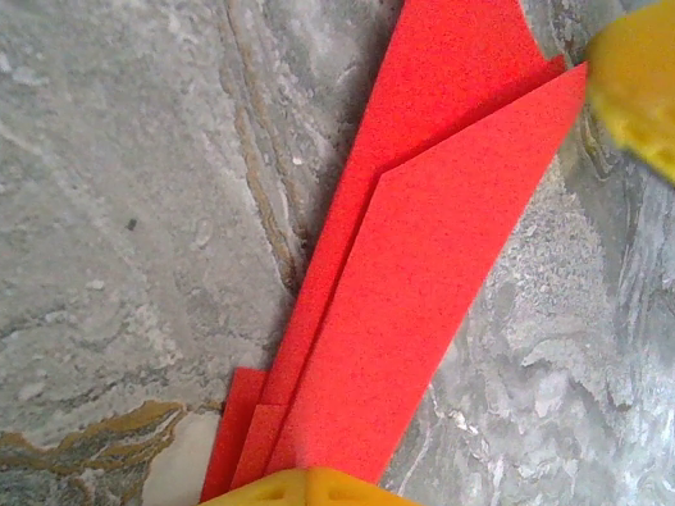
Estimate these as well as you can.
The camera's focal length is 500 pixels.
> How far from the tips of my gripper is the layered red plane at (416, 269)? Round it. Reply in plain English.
The fingertips are 0.05 m from the layered red plane at (416, 269).
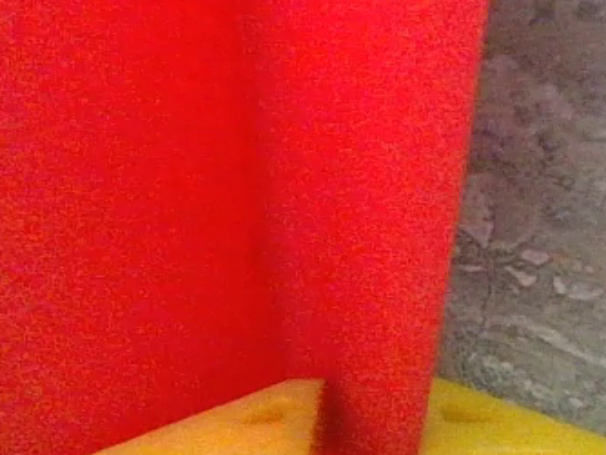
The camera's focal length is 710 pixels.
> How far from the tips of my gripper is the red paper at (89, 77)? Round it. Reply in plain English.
The fingertips are 0.06 m from the red paper at (89, 77).
